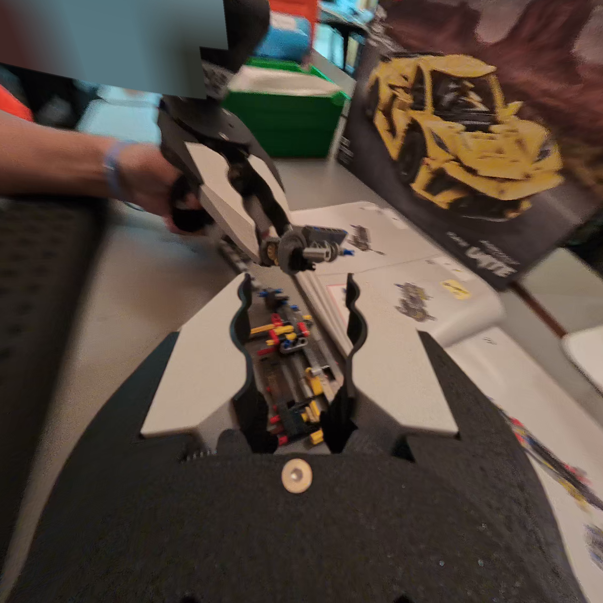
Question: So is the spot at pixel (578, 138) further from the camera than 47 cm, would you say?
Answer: no

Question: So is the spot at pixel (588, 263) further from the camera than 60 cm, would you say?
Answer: yes

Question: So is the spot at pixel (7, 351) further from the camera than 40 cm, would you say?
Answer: no

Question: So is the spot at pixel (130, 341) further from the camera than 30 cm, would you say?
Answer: no

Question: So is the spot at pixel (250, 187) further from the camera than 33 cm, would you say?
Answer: no

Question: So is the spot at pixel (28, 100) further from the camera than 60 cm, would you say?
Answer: yes

